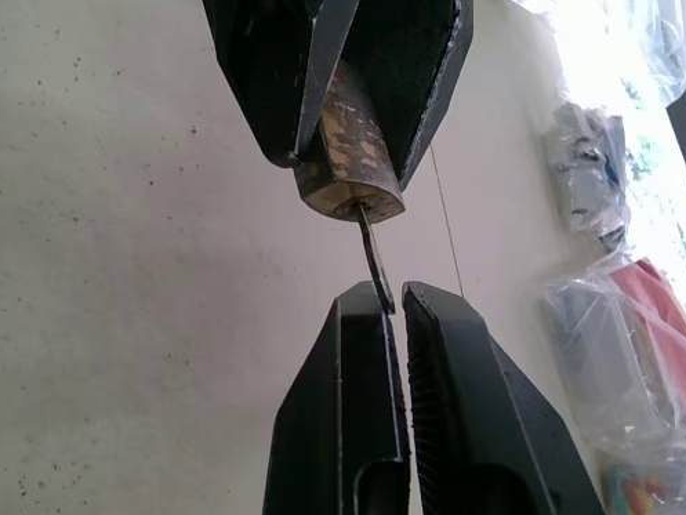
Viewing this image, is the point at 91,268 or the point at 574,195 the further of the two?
the point at 574,195

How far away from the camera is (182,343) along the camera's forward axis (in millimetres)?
162

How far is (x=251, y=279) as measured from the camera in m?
0.193

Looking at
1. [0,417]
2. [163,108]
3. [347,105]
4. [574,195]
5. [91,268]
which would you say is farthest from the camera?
[574,195]

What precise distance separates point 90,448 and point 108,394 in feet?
0.046

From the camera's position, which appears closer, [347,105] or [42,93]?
[347,105]

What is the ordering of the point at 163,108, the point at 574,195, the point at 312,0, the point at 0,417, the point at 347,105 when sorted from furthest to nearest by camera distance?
1. the point at 574,195
2. the point at 163,108
3. the point at 0,417
4. the point at 347,105
5. the point at 312,0

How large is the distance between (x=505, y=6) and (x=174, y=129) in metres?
0.420

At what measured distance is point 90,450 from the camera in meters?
0.129

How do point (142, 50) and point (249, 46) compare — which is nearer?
point (249, 46)

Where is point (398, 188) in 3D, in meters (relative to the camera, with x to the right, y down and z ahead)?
(0.009, -0.012, 0.095)

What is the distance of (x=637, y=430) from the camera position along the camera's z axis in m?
0.345

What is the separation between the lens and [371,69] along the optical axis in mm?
98

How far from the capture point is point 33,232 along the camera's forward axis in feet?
0.444

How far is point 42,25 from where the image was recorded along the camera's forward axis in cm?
15.7

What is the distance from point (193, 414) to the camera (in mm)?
157

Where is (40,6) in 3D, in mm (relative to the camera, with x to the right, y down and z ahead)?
(-92, -77, 159)

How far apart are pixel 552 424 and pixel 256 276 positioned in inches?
5.54

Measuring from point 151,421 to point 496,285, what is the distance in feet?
0.775

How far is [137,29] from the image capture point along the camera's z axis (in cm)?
18.8

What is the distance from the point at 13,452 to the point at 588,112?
0.480 m

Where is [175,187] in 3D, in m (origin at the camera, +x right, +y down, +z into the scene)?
(-0.056, -0.024, 0.179)

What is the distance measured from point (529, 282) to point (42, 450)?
0.313 m
